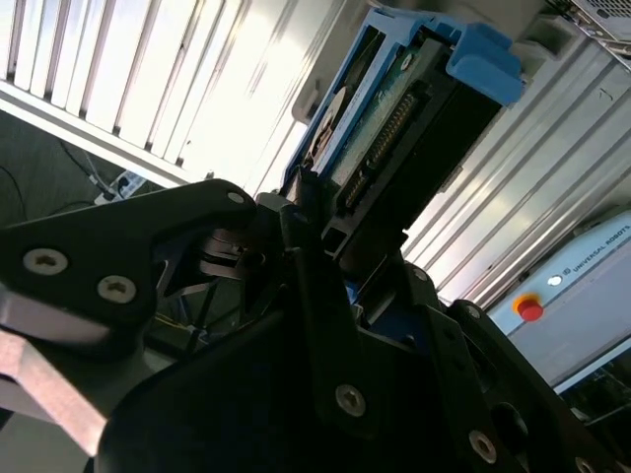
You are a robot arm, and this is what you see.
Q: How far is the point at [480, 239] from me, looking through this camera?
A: roughly 529 millimeters
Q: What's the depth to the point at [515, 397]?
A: roughly 95 millimeters
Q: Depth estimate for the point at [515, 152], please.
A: roughly 463 millimeters
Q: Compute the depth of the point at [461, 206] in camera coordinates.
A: roughly 504 millimeters
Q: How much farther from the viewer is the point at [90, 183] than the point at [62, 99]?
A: roughly 979 millimeters
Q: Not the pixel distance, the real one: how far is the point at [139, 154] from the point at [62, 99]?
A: roughly 100 millimeters
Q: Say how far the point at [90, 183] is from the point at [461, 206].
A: roughly 1373 millimeters
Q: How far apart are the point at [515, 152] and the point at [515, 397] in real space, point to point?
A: roughly 437 millimeters
